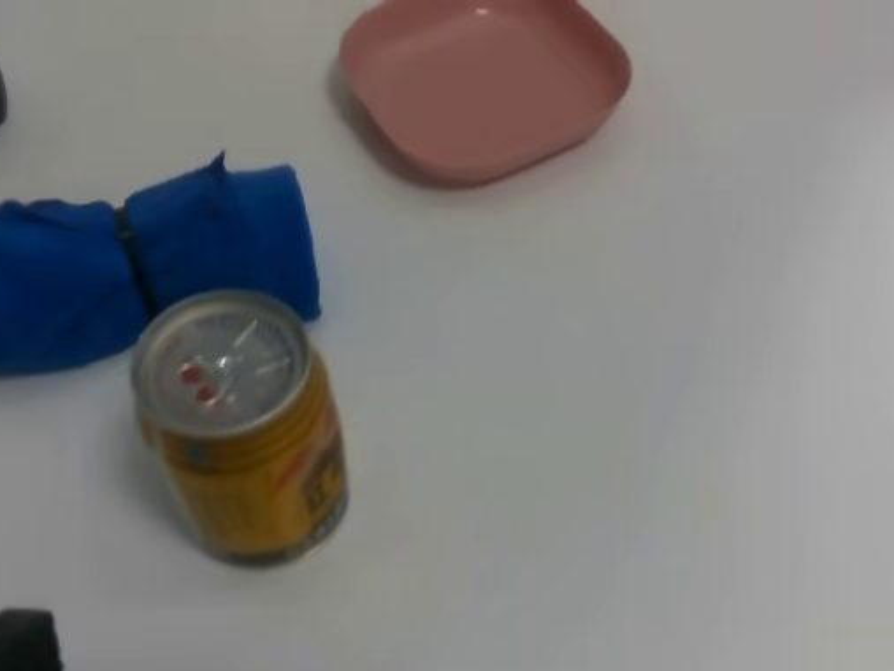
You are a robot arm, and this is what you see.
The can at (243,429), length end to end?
Best guess, 10.5 cm.
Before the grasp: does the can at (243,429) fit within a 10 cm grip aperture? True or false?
True
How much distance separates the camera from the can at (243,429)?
About 34.4 cm from the camera.
